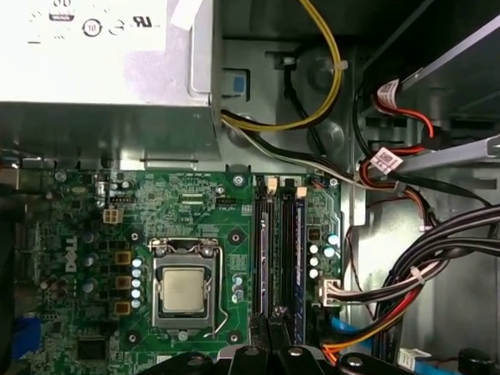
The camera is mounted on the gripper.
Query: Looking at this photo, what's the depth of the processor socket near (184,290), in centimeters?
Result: Close to 24.6 cm.
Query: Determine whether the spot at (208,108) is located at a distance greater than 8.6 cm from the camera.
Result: Yes
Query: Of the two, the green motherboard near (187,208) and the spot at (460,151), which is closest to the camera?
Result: The spot at (460,151) is in front.
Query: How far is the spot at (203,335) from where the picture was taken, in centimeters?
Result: It's about 25.0 cm away.
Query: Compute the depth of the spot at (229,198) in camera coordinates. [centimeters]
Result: The depth is 25.5 cm.
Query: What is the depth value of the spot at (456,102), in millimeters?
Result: Looks like 231 mm.
